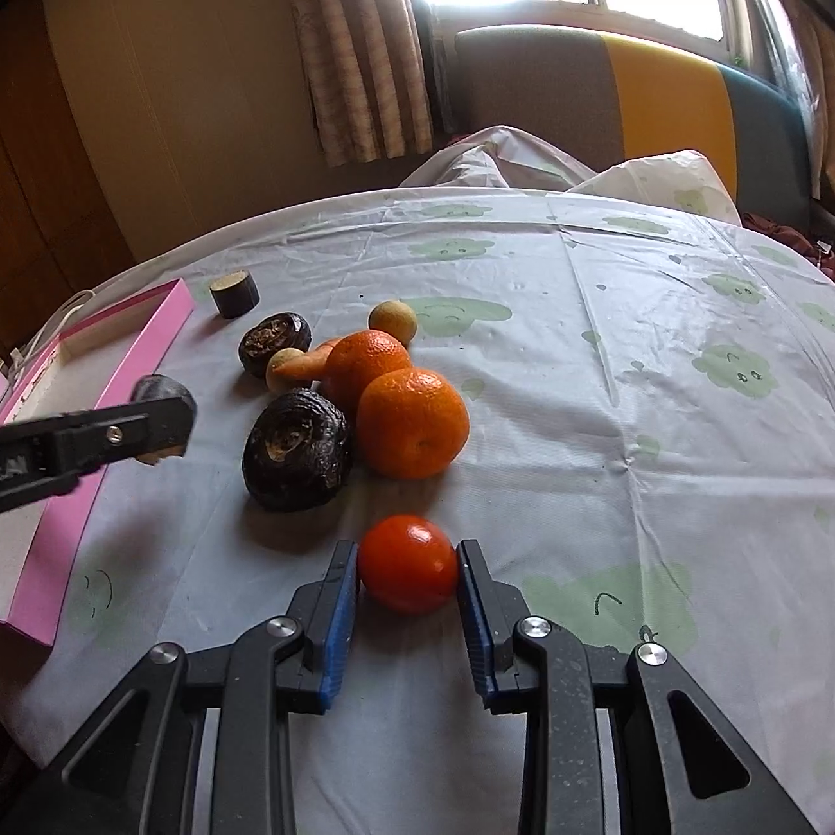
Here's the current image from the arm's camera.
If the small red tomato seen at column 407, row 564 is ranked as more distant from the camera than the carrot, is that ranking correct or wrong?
wrong

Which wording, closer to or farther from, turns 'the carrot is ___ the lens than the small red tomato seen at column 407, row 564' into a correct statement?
farther from

